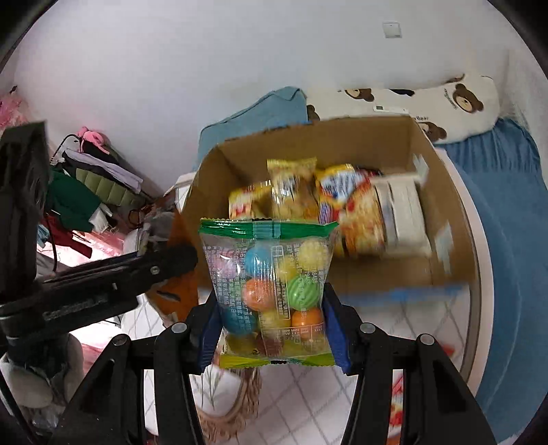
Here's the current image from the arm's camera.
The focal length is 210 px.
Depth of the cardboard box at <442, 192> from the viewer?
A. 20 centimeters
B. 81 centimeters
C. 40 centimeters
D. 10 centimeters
A. 20 centimeters
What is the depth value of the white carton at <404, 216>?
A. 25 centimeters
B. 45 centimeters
A. 25 centimeters
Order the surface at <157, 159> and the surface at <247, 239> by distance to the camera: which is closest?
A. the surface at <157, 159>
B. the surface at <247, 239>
B. the surface at <247, 239>
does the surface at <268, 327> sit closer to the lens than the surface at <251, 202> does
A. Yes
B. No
A. Yes
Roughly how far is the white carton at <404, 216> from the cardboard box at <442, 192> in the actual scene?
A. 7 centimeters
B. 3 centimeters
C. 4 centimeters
A. 7 centimeters
